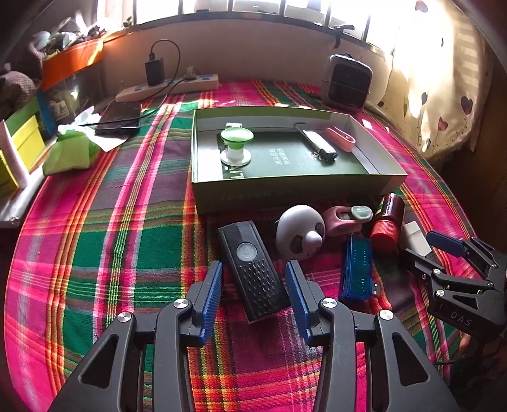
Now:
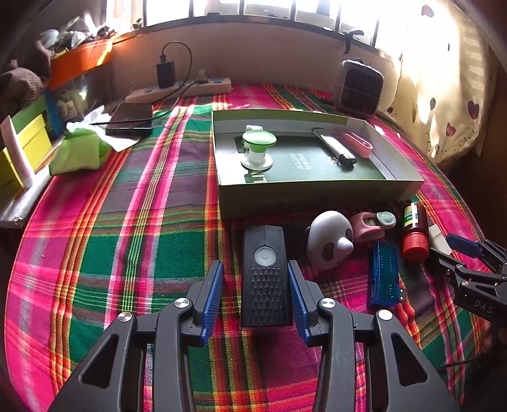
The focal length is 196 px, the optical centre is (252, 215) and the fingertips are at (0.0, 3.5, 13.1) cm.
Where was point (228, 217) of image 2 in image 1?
[204, 212]
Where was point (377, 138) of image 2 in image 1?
[362, 132]
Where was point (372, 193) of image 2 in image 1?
[351, 187]
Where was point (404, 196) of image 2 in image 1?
[386, 190]
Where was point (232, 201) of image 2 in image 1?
[207, 197]
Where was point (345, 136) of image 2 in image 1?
[328, 131]
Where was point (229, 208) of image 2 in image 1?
[205, 203]
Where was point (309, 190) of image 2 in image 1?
[287, 185]
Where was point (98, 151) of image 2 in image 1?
[87, 151]
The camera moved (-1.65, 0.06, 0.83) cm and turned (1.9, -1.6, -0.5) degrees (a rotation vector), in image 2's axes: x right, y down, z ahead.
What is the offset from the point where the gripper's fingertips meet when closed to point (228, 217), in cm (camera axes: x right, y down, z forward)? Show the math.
Match in image 1: (204, 212)
Lens distortion: small
Corrected for the turn = (204, 212) rotated by (-1.9, 1.6, 0.5) degrees = (210, 218)
Parallax in x = 210 - 228 = -18 px
Pixels from centre = 210 - 252 = -42 px
Depth = (focal length * move right - pixels from centre * move ahead) / parallax = (196 * (-1.65) - (-42) * 0.83) / (-18) = (-323.4 - (-34.86)) / (-18) = -288.54 / (-18) = 16.0 cm
Right of the camera = (x - centre x) * depth / focal length = (228 - 252) * 16.0 / 196 = -2.0 cm
Down from the camera = (y - centre y) * depth / focal length = (217 - 215) * 16.0 / 196 = 0.2 cm
From the fingertips = (right, down, depth) - fingertips = (-2.0, 0.2, 16.0) - (0.0, 3.5, 13.1) = (-2.0, -3.3, 2.9) cm
Between the fingers? no
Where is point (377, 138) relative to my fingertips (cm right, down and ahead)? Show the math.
Match in image 1: (362, 132)
Lens distortion: too large to triangulate
Depth by eye: about 23.9 cm
Right of the camera: about 19.1 cm
Down from the camera: about -11.9 cm
From the fingertips = (right, down, depth) - fingertips = (19.1, -11.9, 23.9) - (0.0, 3.5, 13.1) = (19.1, -15.4, 10.8) cm
Between the fingers? no
